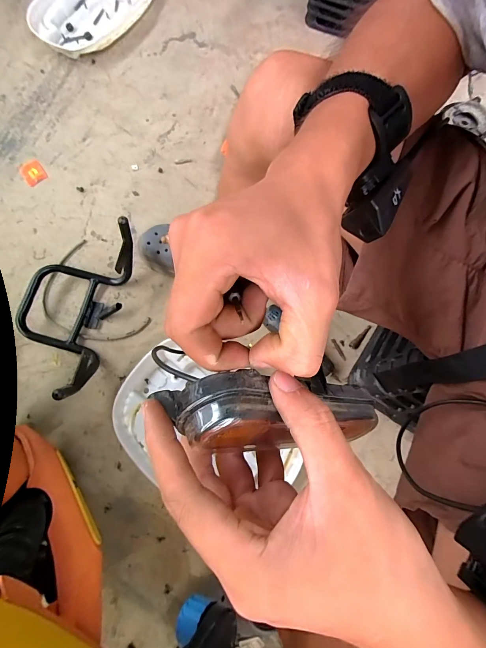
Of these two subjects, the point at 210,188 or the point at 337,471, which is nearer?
the point at 337,471

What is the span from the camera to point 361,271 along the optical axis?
0.346 m

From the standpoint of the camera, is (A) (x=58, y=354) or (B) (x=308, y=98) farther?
(A) (x=58, y=354)

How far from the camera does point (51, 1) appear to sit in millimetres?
840

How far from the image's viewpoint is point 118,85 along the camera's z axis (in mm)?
838

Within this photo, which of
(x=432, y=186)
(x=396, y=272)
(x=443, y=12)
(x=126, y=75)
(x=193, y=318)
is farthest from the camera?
(x=126, y=75)

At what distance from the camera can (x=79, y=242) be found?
716 mm

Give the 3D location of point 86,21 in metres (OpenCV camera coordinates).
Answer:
(-0.442, -0.854, 0.866)

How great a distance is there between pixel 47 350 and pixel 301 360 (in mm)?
689

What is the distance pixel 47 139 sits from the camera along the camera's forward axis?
795 millimetres

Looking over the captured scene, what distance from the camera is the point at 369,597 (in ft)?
0.387

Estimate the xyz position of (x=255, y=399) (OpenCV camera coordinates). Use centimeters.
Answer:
(0.6, 3.7, 14.9)

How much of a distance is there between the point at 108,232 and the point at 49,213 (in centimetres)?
15.8

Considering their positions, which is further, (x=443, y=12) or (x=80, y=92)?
(x=80, y=92)

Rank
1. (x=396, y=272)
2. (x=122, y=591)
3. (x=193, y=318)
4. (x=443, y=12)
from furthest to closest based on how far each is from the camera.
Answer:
1. (x=122, y=591)
2. (x=396, y=272)
3. (x=443, y=12)
4. (x=193, y=318)

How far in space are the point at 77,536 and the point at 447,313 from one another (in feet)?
1.732

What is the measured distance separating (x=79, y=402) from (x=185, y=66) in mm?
903

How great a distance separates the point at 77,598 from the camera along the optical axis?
35.8 cm

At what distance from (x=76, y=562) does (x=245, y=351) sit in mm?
428

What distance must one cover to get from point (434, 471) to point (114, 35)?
48.04 inches

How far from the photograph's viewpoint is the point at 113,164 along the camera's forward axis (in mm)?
773

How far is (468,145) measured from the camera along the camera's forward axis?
271mm

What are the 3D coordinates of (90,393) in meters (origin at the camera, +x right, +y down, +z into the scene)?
(-0.319, 0.146, 0.640)
